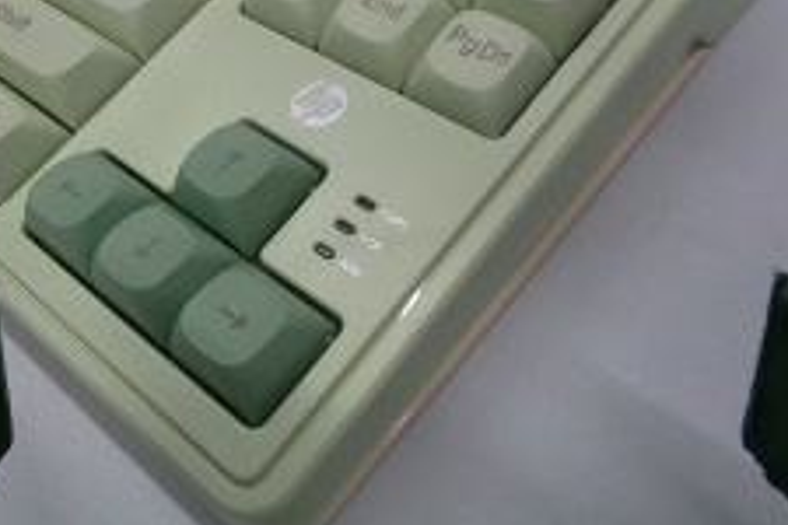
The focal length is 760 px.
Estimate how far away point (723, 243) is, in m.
0.131
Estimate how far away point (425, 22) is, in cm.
12.6
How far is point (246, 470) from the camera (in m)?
0.103
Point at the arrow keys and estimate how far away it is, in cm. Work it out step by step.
Position in the image: (166, 250)
Opposite edges: (120, 306), (193, 226)
Apparent size = √((193 - 120)² + (306 - 226)²) = 108 px
Actual size ≈ 1.6 cm
Depth = focal length · actual size / apparent size = 760 · 1.6 / 108 = 11.3 cm
